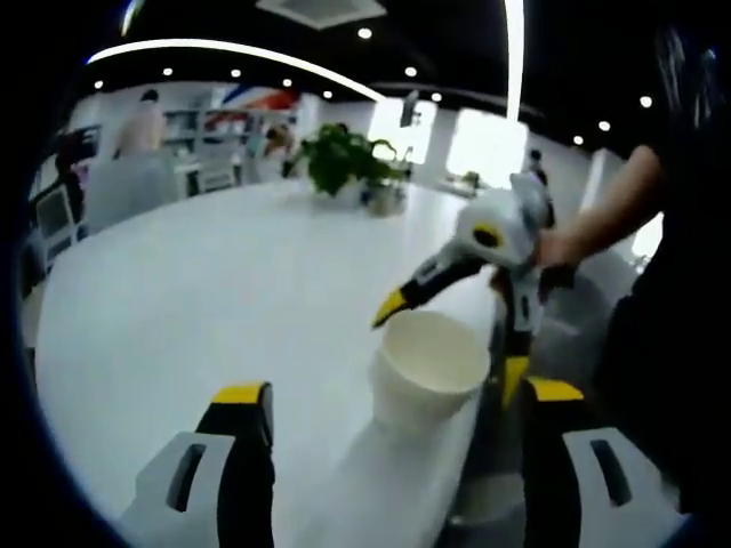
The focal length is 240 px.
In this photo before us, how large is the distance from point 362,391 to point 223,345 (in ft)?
0.58

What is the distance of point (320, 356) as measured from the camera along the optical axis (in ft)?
0.86

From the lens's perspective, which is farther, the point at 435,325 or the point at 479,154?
the point at 479,154

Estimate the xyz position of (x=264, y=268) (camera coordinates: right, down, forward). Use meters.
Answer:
(-0.227, -0.021, 0.399)

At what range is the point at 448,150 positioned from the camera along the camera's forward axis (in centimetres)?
458.6

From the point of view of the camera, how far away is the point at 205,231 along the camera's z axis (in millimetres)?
489

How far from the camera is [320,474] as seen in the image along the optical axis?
14.7 centimetres

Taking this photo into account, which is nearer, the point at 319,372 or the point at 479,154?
the point at 319,372

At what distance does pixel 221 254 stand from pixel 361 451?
0.45 m

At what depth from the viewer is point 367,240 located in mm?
606

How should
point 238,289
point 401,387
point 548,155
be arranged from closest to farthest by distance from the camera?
point 401,387
point 238,289
point 548,155

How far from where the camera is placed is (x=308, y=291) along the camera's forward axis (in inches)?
14.51

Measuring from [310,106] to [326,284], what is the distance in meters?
6.51

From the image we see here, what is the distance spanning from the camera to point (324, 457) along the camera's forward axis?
16.3cm

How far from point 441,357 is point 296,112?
6.45 meters

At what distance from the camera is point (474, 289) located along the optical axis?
1.591 ft

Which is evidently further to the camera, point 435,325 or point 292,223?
point 292,223

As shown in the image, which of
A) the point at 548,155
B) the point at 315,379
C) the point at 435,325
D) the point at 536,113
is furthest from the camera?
the point at 548,155

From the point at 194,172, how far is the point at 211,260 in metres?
2.50

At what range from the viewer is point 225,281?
1.122 feet

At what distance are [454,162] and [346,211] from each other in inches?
185.12

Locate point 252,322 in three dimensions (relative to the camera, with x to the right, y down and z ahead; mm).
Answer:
(-181, 55, 282)

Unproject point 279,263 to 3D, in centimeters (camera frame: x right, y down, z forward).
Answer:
(-21.0, -3.3, 42.8)
